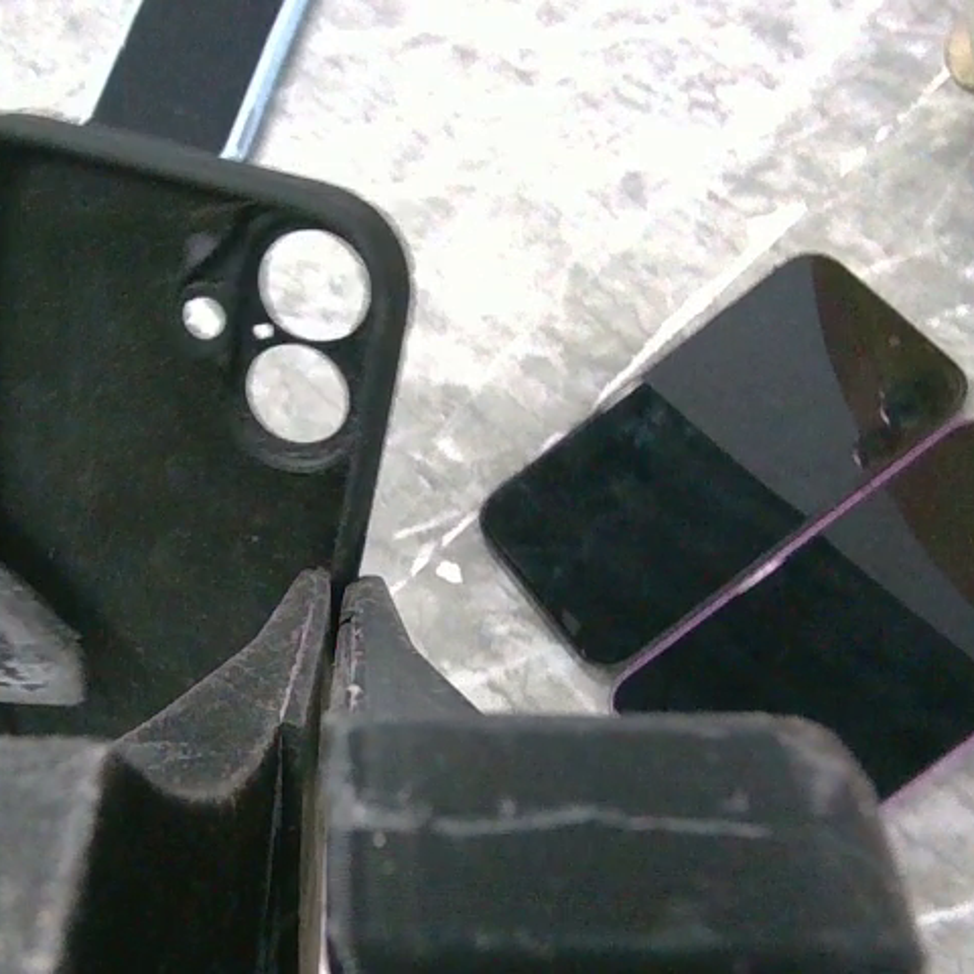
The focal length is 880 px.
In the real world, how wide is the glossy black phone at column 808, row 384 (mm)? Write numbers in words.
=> Sixty-nine millimetres.
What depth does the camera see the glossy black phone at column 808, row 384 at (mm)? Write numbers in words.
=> Two hundred eighty millimetres.
